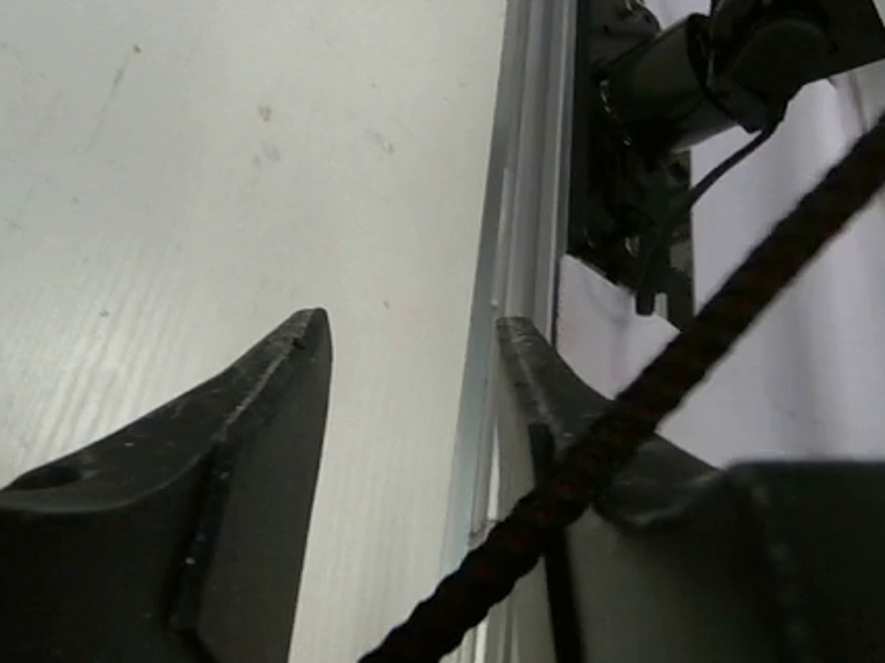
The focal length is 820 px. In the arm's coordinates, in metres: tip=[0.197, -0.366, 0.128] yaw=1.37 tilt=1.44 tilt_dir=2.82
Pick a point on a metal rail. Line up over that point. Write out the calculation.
Metal rail: pixel (508, 152)
Going straight down, the gripper lands at: (154, 453)
Offset right in the image ≈ 0.142 m
Offset up in the image ≈ 0.166 m
Image right, in the arm's axes = (cos(yaw), sin(yaw)) = (cos(1.37), sin(1.37)) = (0.199, 0.980)
Image up, in the arm's axes = (-sin(yaw), cos(yaw)) = (-0.980, 0.199)
Move = offset right * image right + offset up * image up = 0.142 * (0.199, 0.980) + 0.166 * (-0.980, 0.199) = (-0.134, 0.172) m
New position = tip + move = (0.197, -0.366) + (-0.134, 0.172) = (0.063, -0.194) m
Length of the move = sqrt((-0.134)^2 + 0.172^2) = 0.218 m
Lined up before moving (within 0.02 m)? 0.218 >= 0.02, so no
